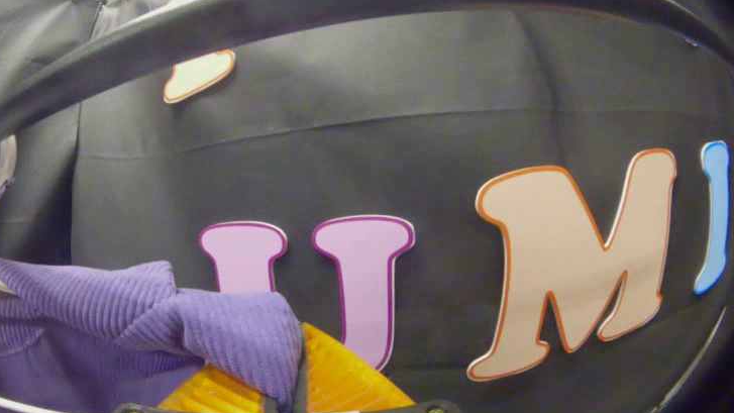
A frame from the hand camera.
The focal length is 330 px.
Out of point 112,123 and point 466,37, closest to the camera is point 466,37.
Out of point 266,54 and point 497,262, closest to the camera is point 497,262.
Out of point 481,183 and point 169,236, closest to the camera is point 481,183.
